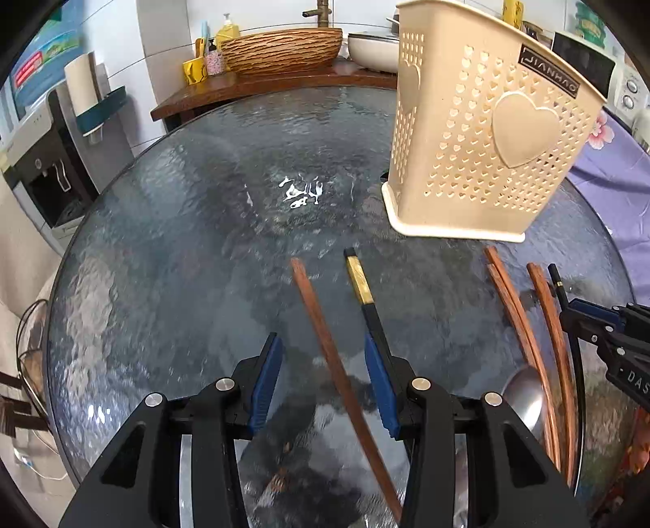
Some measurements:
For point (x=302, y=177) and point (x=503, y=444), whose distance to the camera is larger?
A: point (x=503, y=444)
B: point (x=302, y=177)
B
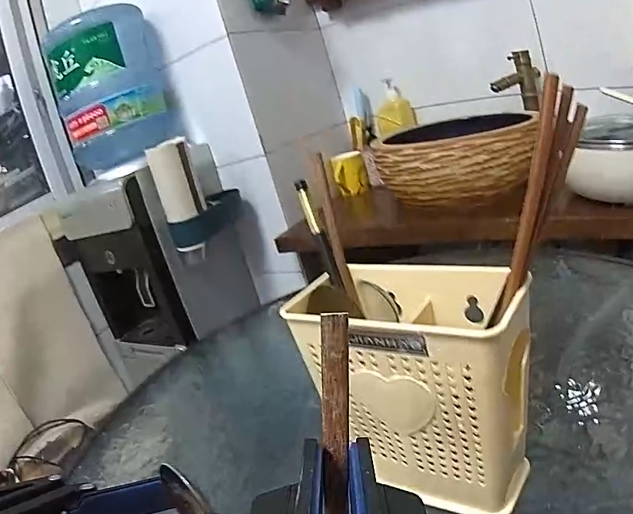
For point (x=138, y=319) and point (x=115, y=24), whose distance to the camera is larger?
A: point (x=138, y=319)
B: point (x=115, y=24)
A
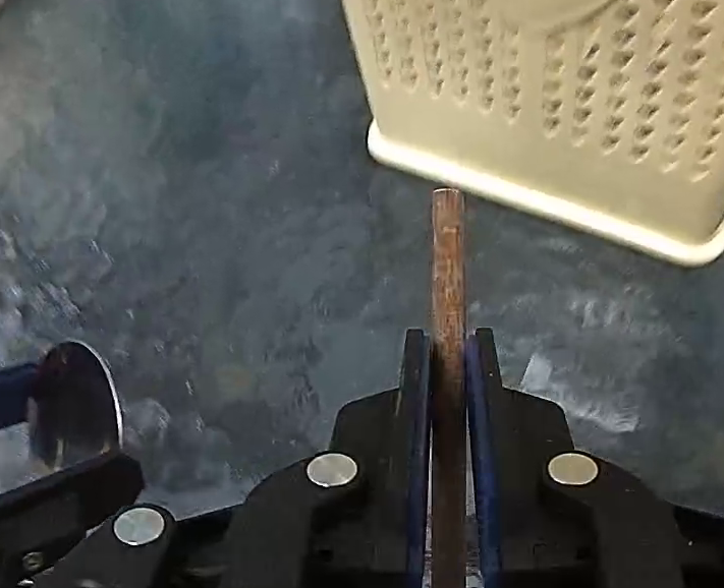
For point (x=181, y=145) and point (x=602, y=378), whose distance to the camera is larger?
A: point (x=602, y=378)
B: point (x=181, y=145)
B
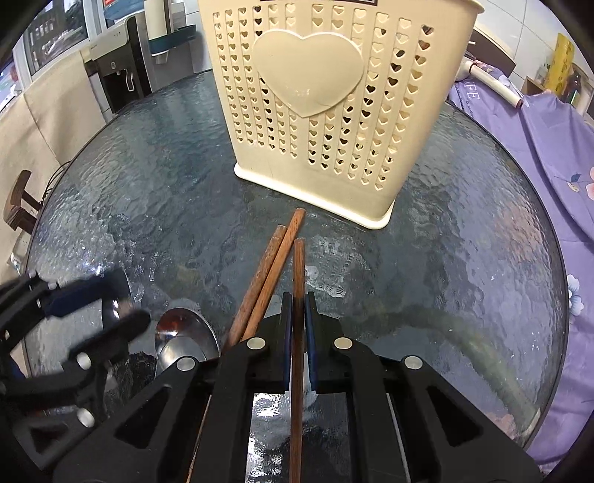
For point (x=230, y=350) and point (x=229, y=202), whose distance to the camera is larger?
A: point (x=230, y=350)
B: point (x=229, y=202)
B
